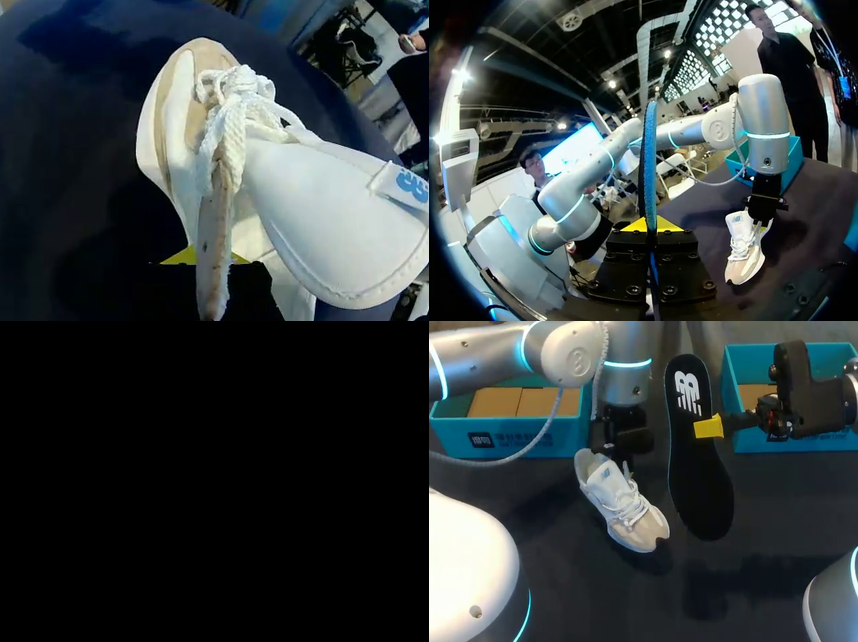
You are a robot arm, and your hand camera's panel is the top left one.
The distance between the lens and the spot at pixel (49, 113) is 8.2 in.
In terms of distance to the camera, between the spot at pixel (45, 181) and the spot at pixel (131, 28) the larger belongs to the spot at pixel (131, 28).
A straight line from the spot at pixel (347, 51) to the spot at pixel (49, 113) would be 86.5 in long.
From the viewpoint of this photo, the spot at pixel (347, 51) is 54.9 in away.
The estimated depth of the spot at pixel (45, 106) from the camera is 8.3 in.
